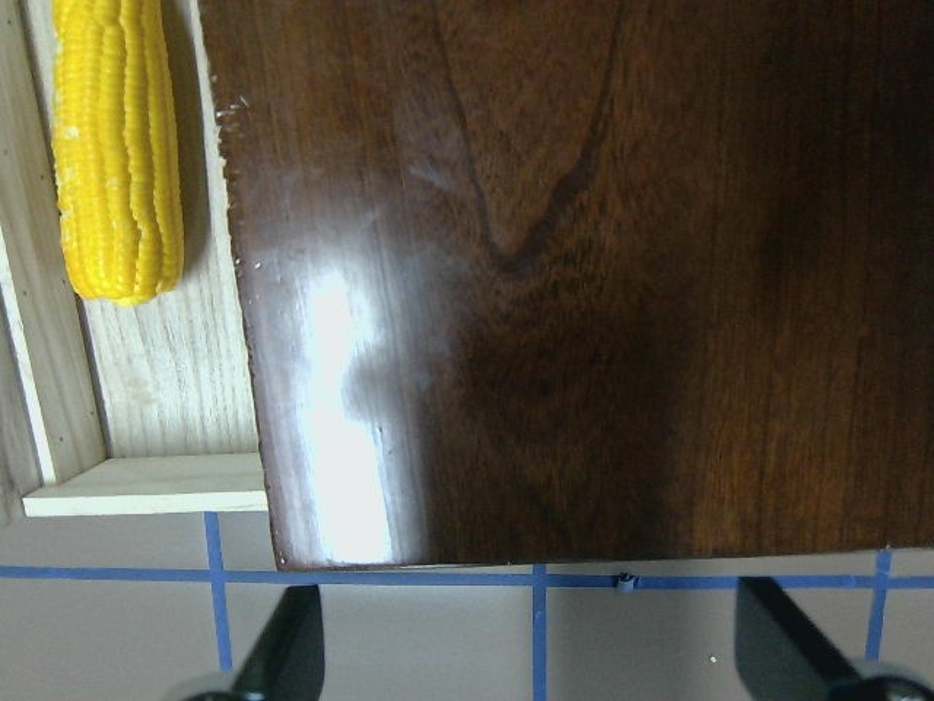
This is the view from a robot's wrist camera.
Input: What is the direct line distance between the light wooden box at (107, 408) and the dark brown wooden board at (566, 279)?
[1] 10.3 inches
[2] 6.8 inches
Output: 1
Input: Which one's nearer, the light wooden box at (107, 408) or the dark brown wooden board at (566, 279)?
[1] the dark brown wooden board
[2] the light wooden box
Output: 1
